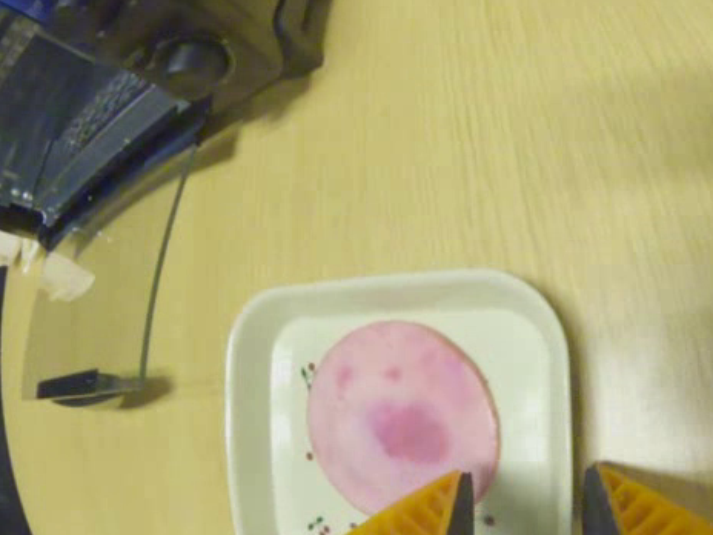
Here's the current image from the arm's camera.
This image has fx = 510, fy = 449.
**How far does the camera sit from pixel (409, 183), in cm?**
20.0

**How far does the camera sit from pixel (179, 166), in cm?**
33.9

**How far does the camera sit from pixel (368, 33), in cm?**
25.7

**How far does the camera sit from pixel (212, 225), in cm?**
28.8

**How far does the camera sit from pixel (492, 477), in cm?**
14.4

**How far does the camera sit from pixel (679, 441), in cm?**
11.0

